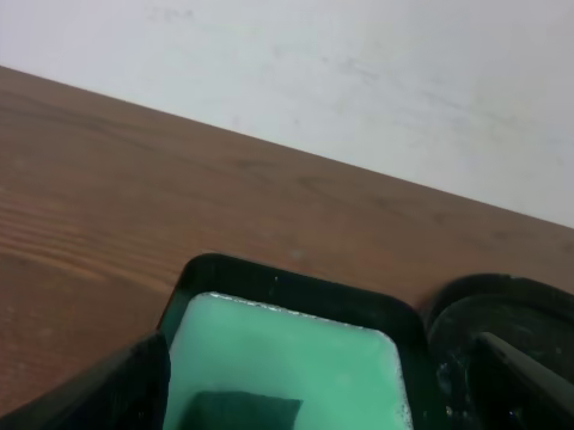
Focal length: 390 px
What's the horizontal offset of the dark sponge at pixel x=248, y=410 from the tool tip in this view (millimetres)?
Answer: 43 millimetres left
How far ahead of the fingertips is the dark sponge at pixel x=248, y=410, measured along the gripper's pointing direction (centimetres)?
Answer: 9.2 centimetres
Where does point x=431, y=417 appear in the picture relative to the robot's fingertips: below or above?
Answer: below
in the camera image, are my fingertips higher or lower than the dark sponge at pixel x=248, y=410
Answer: higher
